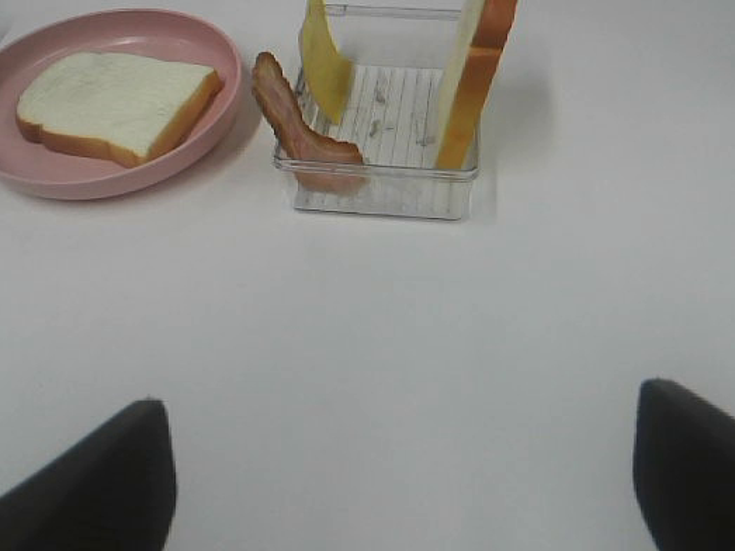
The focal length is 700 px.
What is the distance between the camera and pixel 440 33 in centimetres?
56.1

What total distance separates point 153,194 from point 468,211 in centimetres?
22.2

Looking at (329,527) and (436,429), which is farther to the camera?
(436,429)

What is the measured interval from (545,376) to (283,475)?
0.156 m

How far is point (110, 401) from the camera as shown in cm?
40.2

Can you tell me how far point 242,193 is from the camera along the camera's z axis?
0.501m

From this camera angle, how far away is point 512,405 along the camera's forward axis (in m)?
0.390

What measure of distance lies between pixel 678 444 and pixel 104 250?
16.90 inches

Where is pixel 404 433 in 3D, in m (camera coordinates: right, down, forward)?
(0.020, 0.085, 0.382)

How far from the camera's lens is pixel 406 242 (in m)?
0.467

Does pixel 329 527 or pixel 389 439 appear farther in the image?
pixel 389 439

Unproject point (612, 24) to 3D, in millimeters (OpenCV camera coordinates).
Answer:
(218, -223, 616)

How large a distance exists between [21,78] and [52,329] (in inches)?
9.78

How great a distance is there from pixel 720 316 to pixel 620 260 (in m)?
0.067

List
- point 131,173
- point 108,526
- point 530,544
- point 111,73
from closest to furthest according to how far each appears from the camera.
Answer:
point 108,526, point 530,544, point 131,173, point 111,73

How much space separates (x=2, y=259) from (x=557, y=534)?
1.239ft

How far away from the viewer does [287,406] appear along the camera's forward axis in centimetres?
39.5

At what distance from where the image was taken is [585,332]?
1.371 ft

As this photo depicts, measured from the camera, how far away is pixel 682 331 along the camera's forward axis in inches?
16.39

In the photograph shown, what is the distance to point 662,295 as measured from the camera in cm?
43.3

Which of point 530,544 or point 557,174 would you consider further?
point 557,174

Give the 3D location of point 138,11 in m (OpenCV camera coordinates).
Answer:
(-0.191, -0.220, 0.593)

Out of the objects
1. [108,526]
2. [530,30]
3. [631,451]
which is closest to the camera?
[108,526]
